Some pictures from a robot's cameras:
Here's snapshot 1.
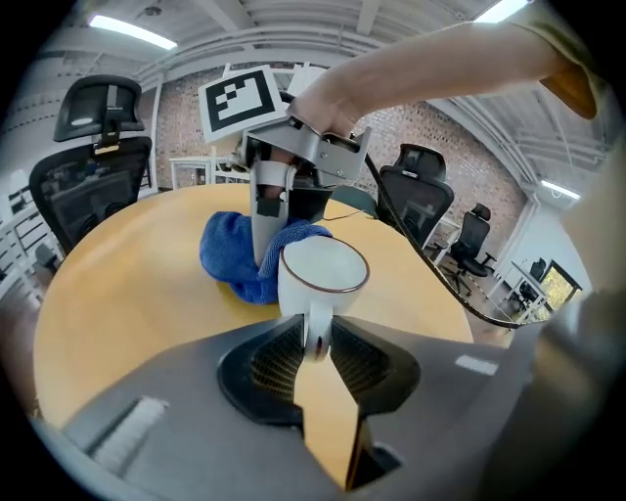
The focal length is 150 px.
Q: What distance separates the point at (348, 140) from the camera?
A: 11.1cm
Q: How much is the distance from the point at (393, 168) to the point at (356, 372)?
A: 106.4cm
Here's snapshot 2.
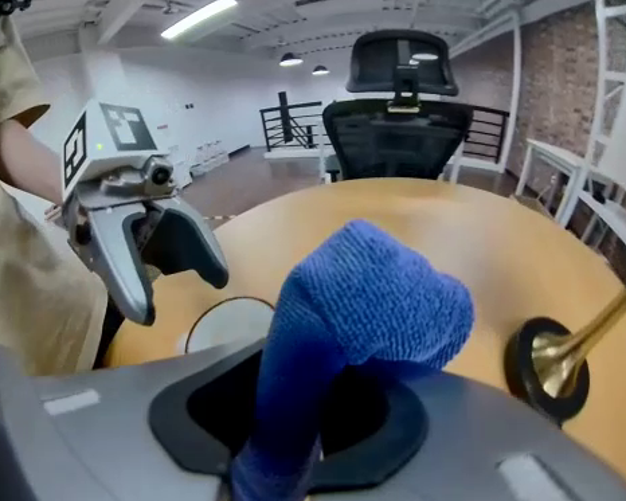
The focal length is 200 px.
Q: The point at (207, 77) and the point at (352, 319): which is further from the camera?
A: the point at (207, 77)
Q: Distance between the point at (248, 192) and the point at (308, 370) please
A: 282.1cm
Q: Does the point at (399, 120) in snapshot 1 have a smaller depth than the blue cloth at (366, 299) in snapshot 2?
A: no
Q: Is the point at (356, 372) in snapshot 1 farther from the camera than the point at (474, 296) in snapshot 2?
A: no
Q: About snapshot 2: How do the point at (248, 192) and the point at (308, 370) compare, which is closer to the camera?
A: the point at (308, 370)
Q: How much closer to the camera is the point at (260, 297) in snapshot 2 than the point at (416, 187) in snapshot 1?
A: 44.7cm
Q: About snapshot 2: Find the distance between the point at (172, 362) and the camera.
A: 6.2cm
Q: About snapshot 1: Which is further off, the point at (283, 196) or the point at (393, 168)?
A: the point at (393, 168)
